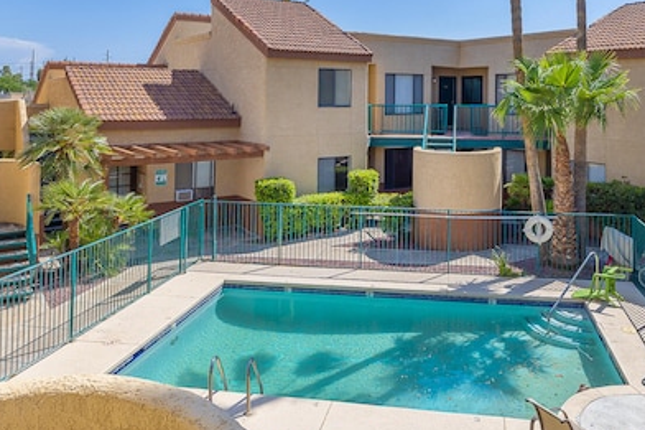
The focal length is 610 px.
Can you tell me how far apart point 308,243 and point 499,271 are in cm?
616

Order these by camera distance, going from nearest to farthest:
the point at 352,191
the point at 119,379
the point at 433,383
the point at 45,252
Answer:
the point at 119,379
the point at 433,383
the point at 45,252
the point at 352,191

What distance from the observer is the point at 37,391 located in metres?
5.03

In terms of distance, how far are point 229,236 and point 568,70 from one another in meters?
12.2

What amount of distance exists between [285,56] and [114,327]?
1200 cm

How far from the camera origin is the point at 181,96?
77.2 ft

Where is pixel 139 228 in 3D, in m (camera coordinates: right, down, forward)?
(-4.46, 0.29, 15.72)

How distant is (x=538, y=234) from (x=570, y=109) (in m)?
3.49

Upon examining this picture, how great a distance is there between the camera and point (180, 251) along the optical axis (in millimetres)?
17641

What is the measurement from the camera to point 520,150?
82.6 feet

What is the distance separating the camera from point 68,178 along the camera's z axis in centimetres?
1698

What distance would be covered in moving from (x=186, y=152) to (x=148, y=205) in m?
2.93

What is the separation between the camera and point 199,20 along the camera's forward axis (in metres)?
27.9

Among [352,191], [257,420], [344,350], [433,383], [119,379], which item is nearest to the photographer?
[119,379]

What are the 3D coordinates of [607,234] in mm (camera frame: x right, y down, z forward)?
(7874, 561, 16115)

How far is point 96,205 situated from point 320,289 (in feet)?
20.6

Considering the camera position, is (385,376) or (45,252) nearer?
(385,376)

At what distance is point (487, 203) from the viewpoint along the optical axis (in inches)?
759

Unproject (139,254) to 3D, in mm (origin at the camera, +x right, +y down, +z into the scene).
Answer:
(-4558, 956, 16111)

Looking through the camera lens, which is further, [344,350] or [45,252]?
[45,252]

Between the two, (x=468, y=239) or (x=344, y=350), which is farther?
(x=468, y=239)

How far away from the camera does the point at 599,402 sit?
910 cm

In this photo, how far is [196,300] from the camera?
15123mm
